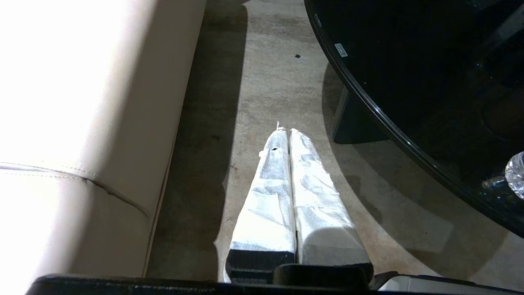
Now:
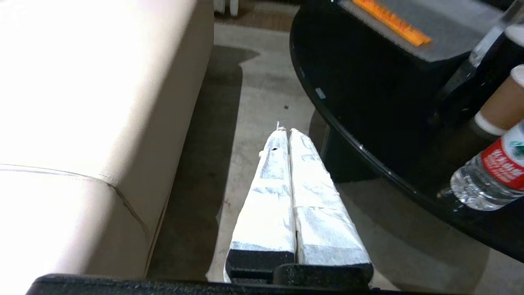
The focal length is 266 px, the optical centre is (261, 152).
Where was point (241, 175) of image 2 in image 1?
[248, 137]
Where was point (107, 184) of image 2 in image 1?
[82, 178]
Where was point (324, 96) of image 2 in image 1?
[345, 54]
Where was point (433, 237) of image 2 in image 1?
[454, 201]
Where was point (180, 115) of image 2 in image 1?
[173, 76]
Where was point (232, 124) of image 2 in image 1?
[237, 78]
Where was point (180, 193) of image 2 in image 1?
[183, 158]
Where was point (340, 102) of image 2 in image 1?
[366, 61]
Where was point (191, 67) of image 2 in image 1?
[182, 14]
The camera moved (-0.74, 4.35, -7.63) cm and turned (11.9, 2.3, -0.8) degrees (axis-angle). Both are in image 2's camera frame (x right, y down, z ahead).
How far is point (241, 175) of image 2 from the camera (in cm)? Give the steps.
In image 1: (248, 137)
Lens distortion: small
Without the rotation = (248, 137) rotated by (-11.9, -2.3, 0.8) degrees = (237, 192)
Parallax in y = 192 - 175 = 17 px
Pixels from centre = 192 - 152 = 40 px
Depth = (focal length * move down - pixels from centre * move ahead) / parallax = (266 * 4.35 - 40 * (-7.63)) / 17 = (1157.1 - (-305.2)) / 17 = 1462.3 / 17 = 86.0 cm
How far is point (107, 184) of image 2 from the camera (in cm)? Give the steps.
In image 1: (82, 178)
Lens distortion: small
Without the rotation = (82, 178) rotated by (-11.9, -2.3, 0.8) degrees = (57, 235)
Parallax in y = 235 - 184 = 51 px
Pixels from centre = 235 - 152 = 83 px
Depth = (focal length * move down - pixels from centre * move ahead) / parallax = (266 * 4.35 - 83 * (-7.63)) / 51 = (1157.1 - (-633.29)) / 51 = 1790.39 / 51 = 35.1 cm
